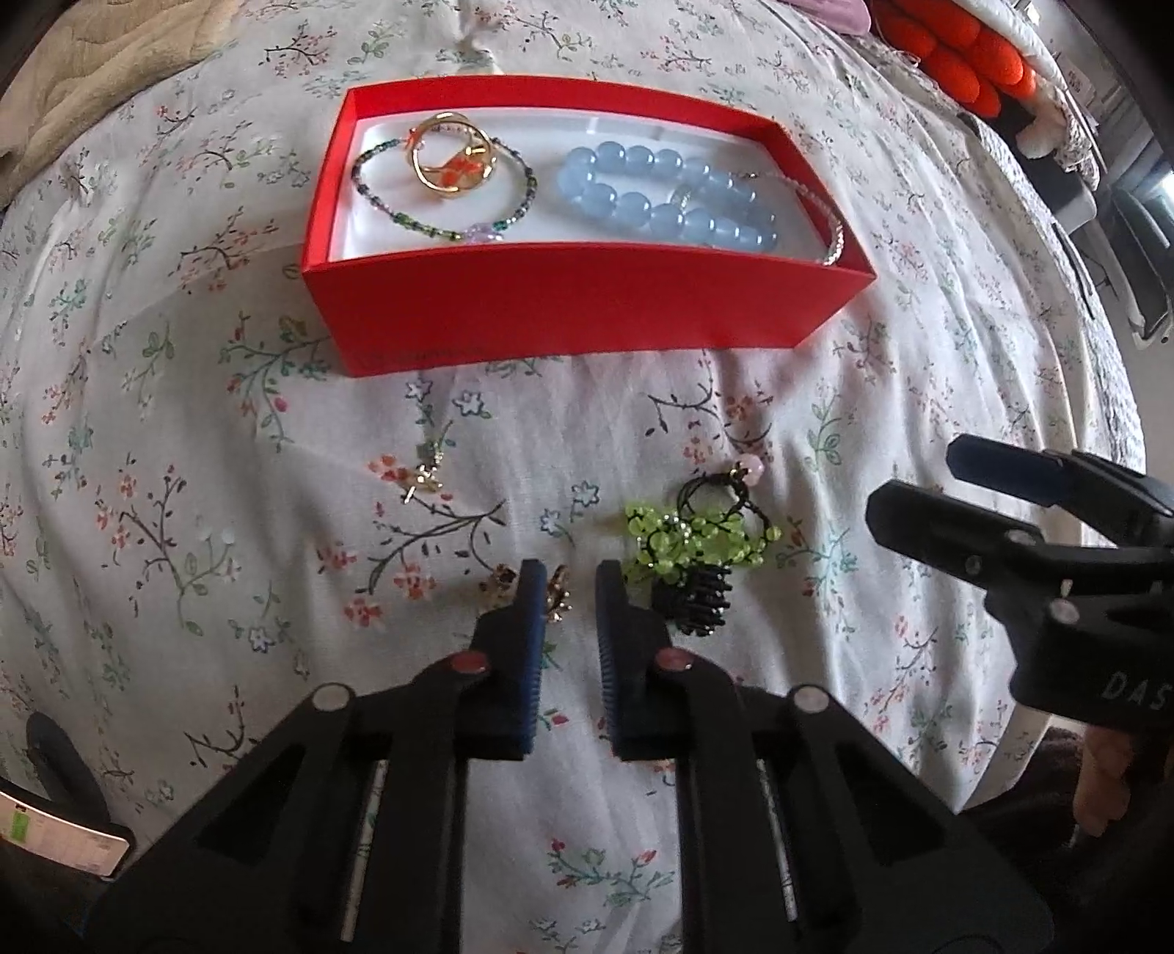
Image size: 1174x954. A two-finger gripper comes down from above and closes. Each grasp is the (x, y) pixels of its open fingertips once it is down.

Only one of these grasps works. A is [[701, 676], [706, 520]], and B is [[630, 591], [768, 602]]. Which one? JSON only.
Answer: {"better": "A", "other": "slips"}

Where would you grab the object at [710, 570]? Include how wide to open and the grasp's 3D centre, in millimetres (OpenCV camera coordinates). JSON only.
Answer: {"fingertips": [[694, 681], [703, 514]], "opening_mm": 55, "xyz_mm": [42, 44, 136]}

